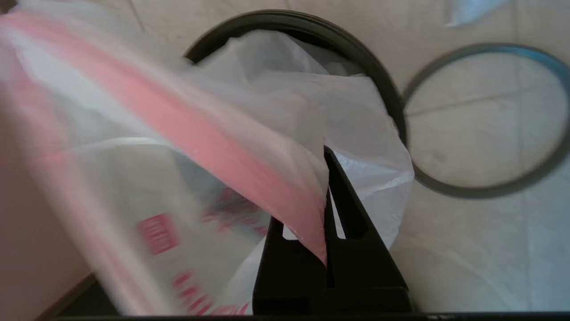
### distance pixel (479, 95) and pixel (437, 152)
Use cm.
11.0

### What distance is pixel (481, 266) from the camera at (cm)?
56.1

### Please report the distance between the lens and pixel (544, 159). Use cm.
44.8

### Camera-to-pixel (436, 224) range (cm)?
55.6

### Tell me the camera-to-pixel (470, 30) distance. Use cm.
41.1

